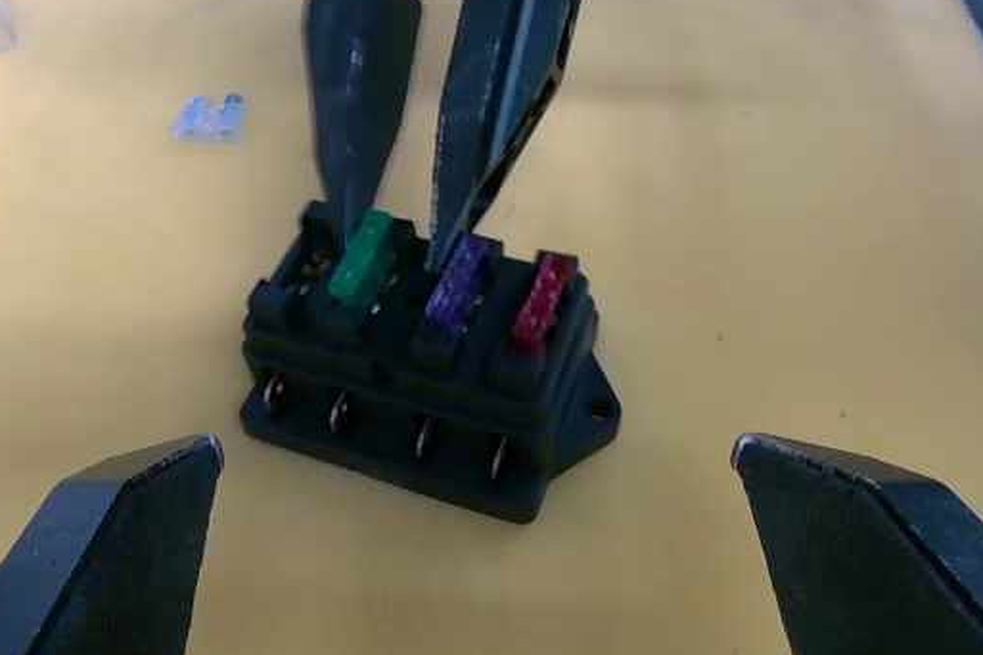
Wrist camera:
Prompt: For someone opposite the camera, to bring the green fuse at (363, 269) closer to the red fuse at (554, 269), should I say move it to your right or left?
Response: left

Prompt: For a vector drawn from the red fuse at (554, 269) to the green fuse at (363, 269) in image coordinates, does its horizontal component point right or left?
Response: left

